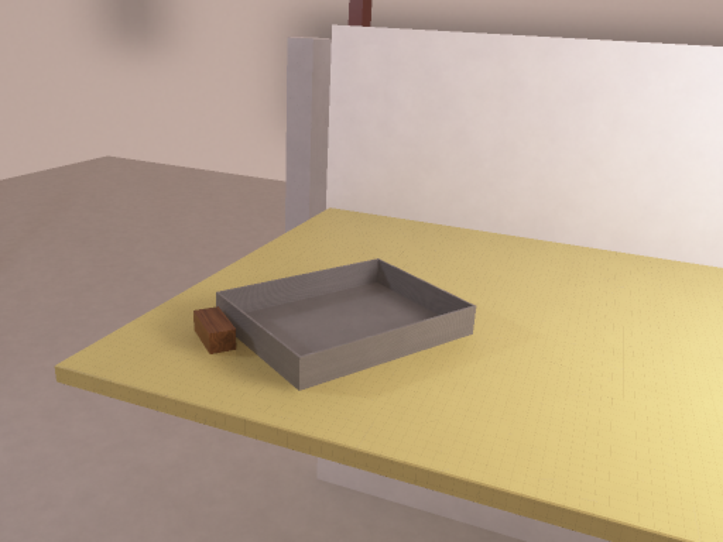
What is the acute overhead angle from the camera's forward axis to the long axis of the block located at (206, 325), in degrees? About 29 deg
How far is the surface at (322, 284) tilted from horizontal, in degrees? About 90 deg
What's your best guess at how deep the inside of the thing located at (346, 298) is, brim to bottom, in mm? About 49 millimeters
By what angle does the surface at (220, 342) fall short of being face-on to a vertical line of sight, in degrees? About 90 deg
